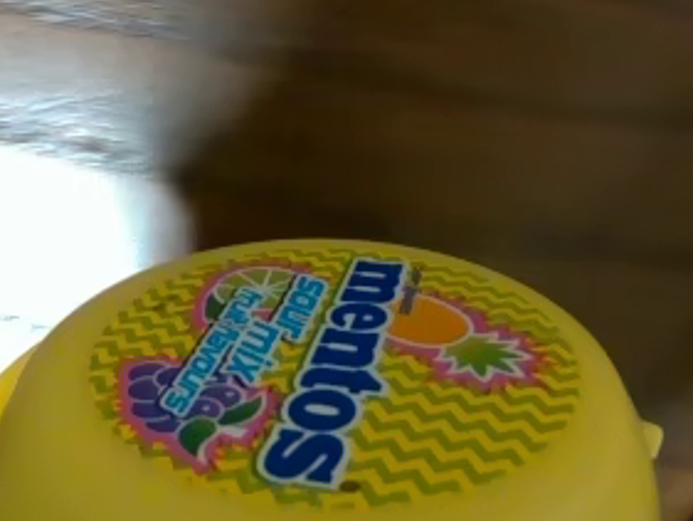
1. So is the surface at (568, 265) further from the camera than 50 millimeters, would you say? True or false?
True
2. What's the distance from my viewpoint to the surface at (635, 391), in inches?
4.1 inches
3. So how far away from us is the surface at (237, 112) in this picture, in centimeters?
8.8 centimeters
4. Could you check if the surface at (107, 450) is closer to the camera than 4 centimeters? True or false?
False
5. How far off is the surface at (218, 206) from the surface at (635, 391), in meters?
0.058 meters
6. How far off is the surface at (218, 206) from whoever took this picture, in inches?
3.7 inches
